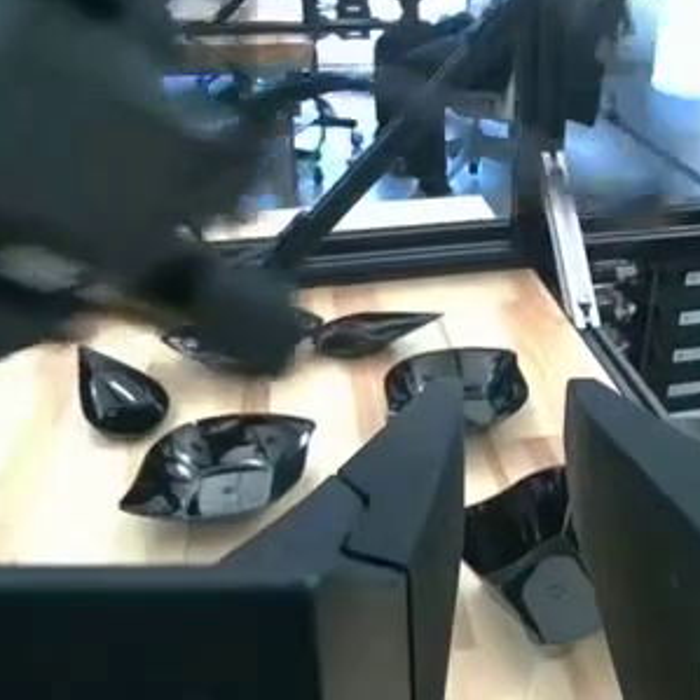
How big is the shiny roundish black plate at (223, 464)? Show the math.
Physical size ≈ 8.7 cm
Edges: (141, 468), (303, 468)
Apparent size = 303 - 141 = 162 px
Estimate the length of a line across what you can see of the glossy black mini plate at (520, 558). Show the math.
Physical size ≈ 7.5 cm
Edges: (508, 487), (545, 645)
Apparent size = √((545 - 508)² + (645 - 487)²) = 162 px
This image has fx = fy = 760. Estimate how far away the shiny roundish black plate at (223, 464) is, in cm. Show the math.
Distance from the camera = focal length × physical size / apparent size = 760 × 8.7 / 162 = 40.8 cm
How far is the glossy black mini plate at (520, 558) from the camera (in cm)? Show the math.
Distance from the camera = focal length × physical size / apparent size = 760 × 7.5 / 162 = 35.2 cm
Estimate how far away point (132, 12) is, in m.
0.176
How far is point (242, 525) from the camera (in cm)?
40.2
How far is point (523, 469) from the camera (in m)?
0.443
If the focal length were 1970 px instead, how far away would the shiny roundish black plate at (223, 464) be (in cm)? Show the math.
Distance from the camera = focal length × physical size / apparent size = 1970 × 8.7 / 162 = 105.8 cm
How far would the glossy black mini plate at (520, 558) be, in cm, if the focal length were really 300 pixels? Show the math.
Distance from the camera = focal length × physical size / apparent size = 300 × 7.5 / 162 = 13.9 cm
